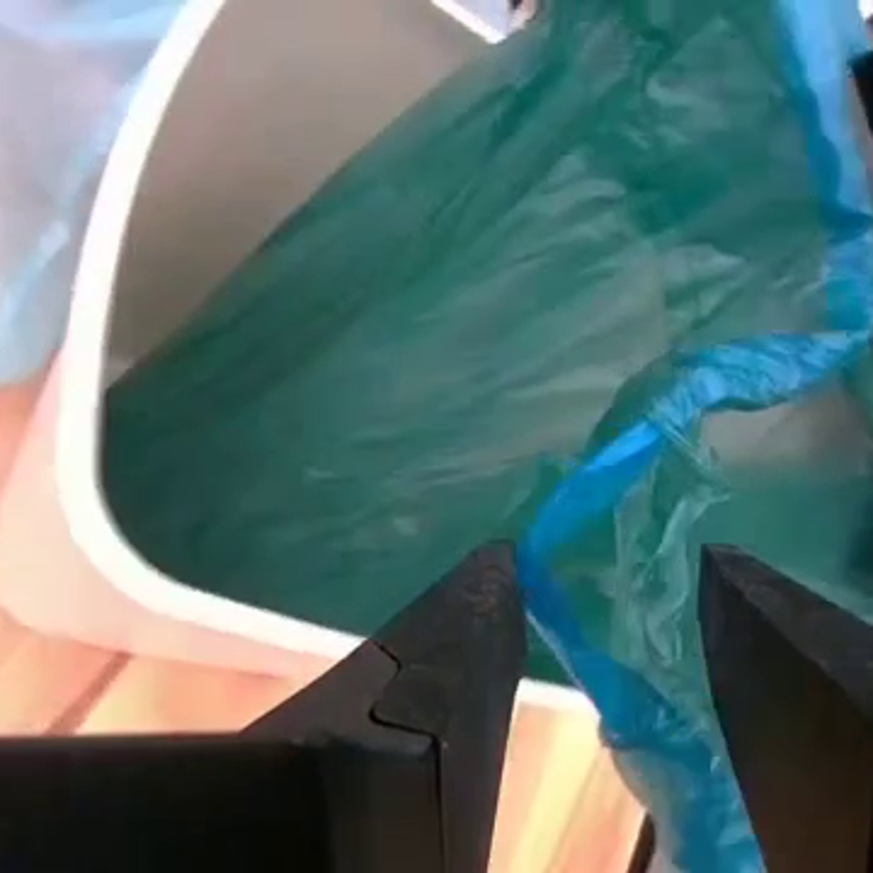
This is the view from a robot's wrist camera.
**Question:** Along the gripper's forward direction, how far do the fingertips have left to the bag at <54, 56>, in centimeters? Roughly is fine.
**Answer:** 22

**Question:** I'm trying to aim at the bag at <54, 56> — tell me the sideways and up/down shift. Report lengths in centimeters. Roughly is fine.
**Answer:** left: 19; up: 9

